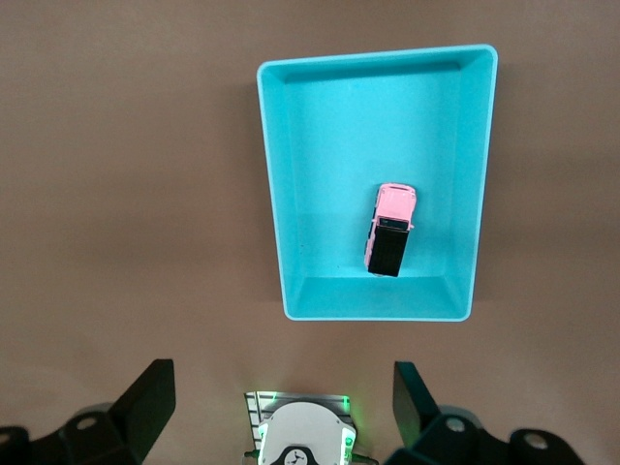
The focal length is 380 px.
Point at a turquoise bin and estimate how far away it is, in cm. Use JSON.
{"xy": [354, 123], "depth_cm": 49.8}
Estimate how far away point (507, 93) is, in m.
0.464
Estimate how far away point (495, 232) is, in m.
0.531
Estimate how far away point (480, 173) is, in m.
0.409
